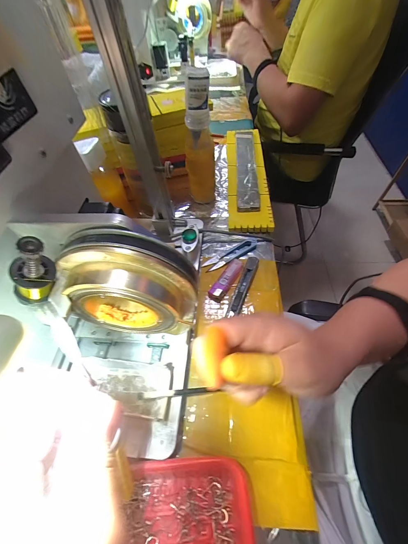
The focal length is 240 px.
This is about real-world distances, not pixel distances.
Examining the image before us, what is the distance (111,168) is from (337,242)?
1390mm

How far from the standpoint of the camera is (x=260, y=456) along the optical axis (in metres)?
0.254

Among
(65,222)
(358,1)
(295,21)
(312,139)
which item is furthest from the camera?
(312,139)

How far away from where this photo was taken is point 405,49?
68.2 centimetres

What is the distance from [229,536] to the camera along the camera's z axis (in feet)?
0.725

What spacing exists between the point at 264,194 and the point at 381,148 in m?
1.106

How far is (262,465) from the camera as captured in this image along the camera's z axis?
0.820 feet

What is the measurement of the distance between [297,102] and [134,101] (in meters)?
0.559

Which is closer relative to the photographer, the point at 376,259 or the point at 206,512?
the point at 206,512

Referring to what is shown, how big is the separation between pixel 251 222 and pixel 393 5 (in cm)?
61.1

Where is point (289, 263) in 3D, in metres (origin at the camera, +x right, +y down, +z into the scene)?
(0.483, -0.050, 1.352)

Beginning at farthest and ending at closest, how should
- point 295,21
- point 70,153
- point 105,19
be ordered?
point 295,21 → point 70,153 → point 105,19

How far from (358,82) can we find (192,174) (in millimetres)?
594

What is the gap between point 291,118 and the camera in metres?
0.681

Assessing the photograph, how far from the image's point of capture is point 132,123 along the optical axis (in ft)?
0.887

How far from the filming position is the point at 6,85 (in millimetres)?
194

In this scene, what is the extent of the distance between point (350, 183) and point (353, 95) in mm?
1001

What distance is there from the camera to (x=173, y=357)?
30.1cm

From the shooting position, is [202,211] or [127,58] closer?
[127,58]

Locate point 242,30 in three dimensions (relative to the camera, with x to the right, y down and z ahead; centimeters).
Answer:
(11.7, -73.7, 72.9)

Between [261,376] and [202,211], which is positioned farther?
[202,211]

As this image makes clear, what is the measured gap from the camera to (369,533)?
29.1 centimetres

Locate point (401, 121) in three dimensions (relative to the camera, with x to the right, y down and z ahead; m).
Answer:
(0.851, -0.649, 1.033)
